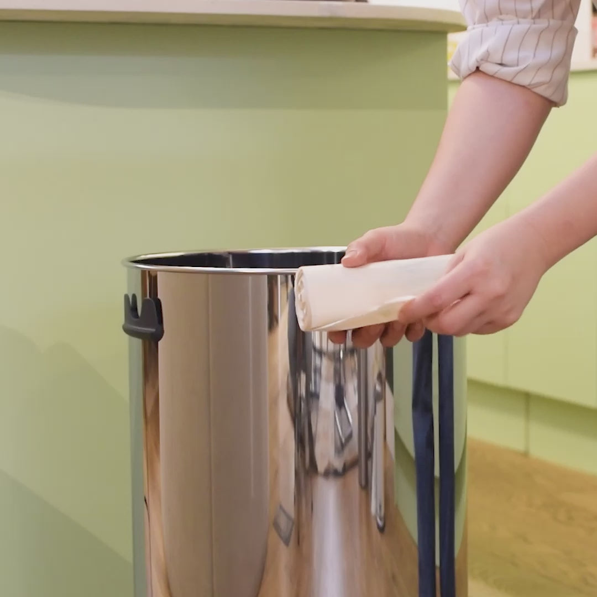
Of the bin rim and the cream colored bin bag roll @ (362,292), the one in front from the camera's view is the cream colored bin bag roll.
